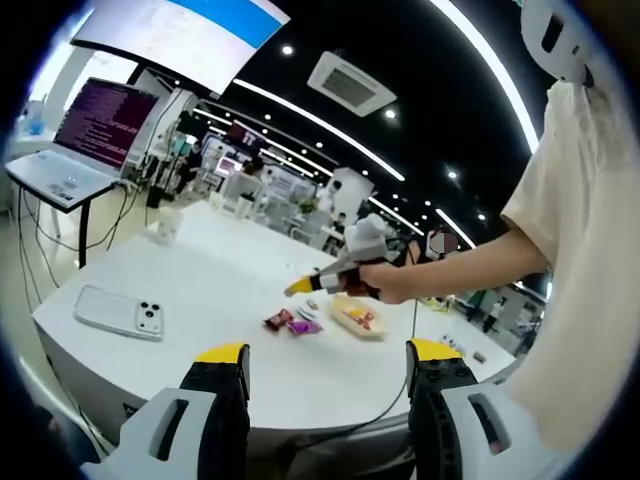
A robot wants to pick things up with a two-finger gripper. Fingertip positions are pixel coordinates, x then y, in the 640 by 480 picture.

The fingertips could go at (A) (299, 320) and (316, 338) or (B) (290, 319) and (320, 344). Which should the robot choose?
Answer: A

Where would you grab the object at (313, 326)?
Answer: [[277, 311], [307, 336]]

